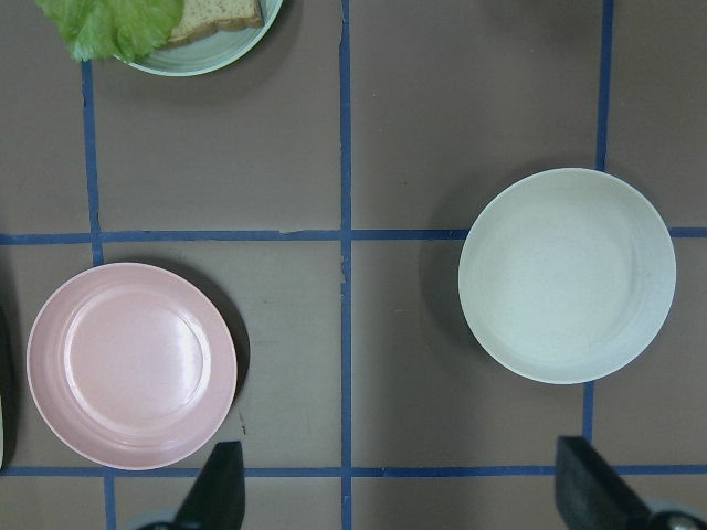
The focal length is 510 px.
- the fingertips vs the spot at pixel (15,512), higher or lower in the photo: higher
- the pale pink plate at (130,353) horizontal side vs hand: left
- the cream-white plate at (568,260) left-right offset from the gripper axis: right by 19 centimetres
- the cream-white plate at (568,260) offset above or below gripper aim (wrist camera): up by 3 centimetres
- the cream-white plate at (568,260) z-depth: 49 centimetres
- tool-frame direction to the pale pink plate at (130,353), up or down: down
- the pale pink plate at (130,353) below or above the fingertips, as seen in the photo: above
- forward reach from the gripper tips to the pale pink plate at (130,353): 34 centimetres
